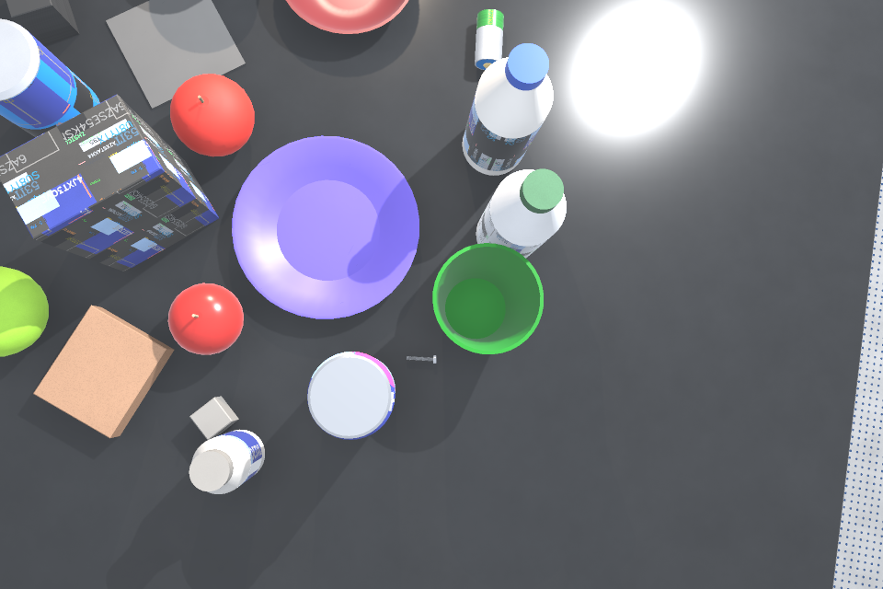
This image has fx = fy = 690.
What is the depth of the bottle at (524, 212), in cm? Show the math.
True size ≈ 5.7 cm
Edges: (492, 196), (557, 228)
Apparent size = sqrt((557 - 492)^2 + (228 - 196)^2) = 72 px
Depth = focal length * true size / apparent size = 690 * 5.7 / 72 = 54.6 cm
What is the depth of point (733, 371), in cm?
66.0
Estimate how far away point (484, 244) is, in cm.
55.9
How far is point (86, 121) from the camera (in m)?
0.484
